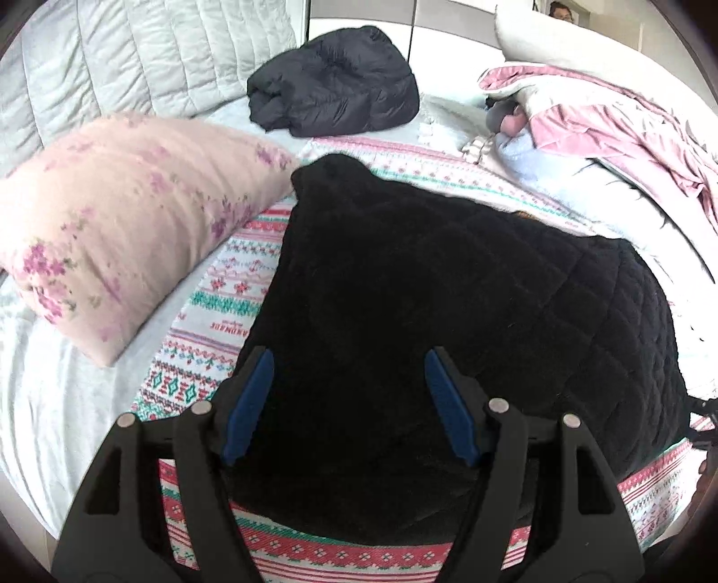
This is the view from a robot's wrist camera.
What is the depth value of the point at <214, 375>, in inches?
7.4

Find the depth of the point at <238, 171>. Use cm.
24.8

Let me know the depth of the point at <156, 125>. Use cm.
18.7

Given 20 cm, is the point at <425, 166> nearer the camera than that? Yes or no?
no

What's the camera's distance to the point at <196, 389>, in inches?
7.0

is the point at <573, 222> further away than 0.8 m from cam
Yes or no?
no

